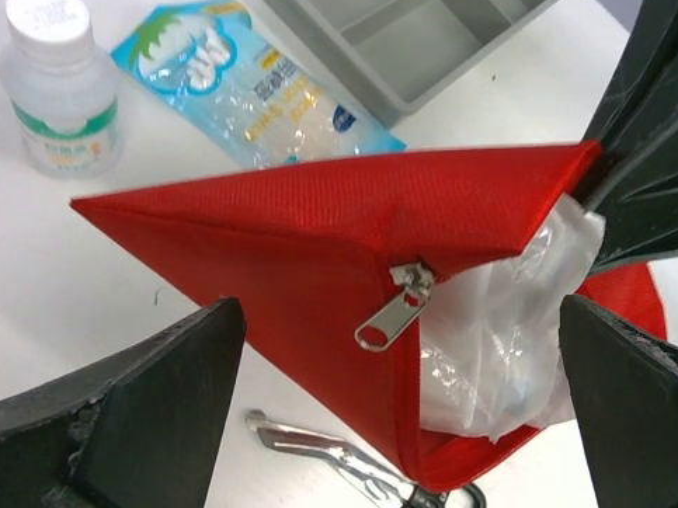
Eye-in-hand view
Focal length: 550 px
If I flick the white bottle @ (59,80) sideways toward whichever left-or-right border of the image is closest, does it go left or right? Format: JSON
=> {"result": "left"}
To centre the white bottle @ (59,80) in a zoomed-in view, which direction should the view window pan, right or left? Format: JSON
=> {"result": "left"}
